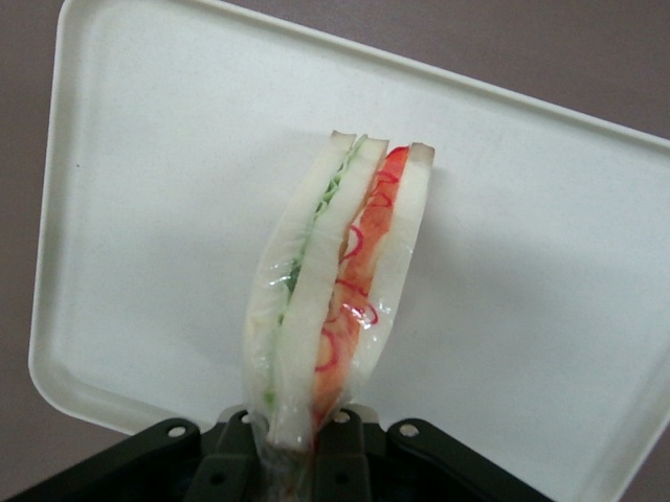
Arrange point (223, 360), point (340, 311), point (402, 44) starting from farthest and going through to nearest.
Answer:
point (223, 360)
point (402, 44)
point (340, 311)

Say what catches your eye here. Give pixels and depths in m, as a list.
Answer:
- cream tray (544, 241): 0.221 m
- sandwich (335, 303): 0.140 m

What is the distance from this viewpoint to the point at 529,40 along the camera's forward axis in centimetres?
19.8

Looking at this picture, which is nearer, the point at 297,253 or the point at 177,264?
the point at 297,253

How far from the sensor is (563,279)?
0.740 feet

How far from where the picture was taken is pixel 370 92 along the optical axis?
0.211m

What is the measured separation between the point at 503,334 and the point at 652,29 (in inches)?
6.60

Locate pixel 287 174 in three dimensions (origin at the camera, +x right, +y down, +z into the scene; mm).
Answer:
(-28, -46, 225)

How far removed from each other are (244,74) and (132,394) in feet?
0.719

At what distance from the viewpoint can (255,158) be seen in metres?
0.225

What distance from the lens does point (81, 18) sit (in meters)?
0.210

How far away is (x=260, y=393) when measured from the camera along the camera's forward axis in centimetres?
12.2

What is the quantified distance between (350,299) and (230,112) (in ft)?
0.449

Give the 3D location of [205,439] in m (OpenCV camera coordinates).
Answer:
(-0.037, 0.052, 0.114)

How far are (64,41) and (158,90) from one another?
0.050m

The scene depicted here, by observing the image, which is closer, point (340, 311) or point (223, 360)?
point (340, 311)

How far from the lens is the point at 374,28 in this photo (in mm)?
204

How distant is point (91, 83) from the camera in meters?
0.222
